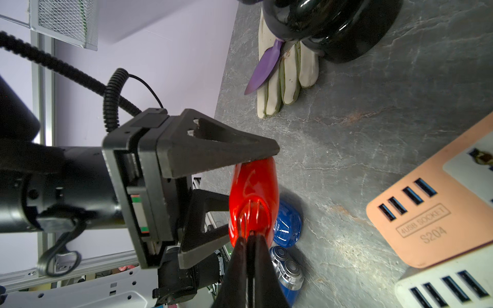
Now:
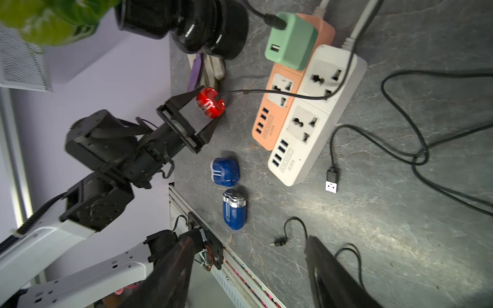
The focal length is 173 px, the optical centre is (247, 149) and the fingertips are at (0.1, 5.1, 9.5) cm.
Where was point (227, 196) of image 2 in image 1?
[276, 261]
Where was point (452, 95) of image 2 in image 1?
out of view
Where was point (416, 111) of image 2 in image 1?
out of view
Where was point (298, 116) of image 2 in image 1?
out of view
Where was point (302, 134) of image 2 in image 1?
out of view
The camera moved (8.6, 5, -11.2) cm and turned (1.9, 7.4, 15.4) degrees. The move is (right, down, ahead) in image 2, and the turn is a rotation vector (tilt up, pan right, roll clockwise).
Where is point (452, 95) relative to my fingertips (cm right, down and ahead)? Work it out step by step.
Same point in image 1: out of view, so can't triangulate
Depth ≈ 13.9 cm
Right of the camera ≈ 16.5 cm
Down from the camera ≈ -4.1 cm
Offset = (right, down, depth) - fingertips = (16.5, -4.1, 13.9) - (0.1, 5.1, 9.5) = (16.4, -9.2, 4.4) cm
Between the fingers? no
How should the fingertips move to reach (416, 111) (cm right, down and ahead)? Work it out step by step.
Same point in image 1: out of view, so can't triangulate
Depth ≈ 15.6 cm
Right of the camera ≈ 15.2 cm
Down from the camera ≈ -3.2 cm
Offset = (right, down, depth) - fingertips = (15.2, -3.2, 15.6) - (0.1, 5.1, 9.5) = (15.1, -8.3, 6.1) cm
Between the fingers? no
